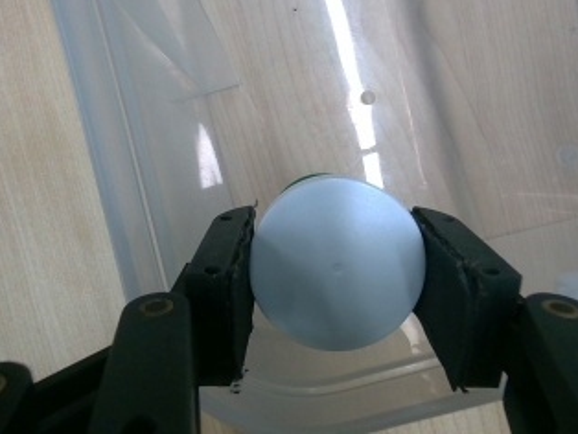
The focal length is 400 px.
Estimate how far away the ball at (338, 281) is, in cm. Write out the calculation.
Physical size ≈ 3.9 cm
Endpoints: (338, 175), (338, 350)
Size in pixels = 350 − 175 = 175 px
Distance = focal length × physical size ÷ size in pixels = 400 × 3.9 ÷ 175 = 8.9 cm
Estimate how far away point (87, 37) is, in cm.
17.1
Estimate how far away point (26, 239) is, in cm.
17.5
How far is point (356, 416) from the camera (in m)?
0.179
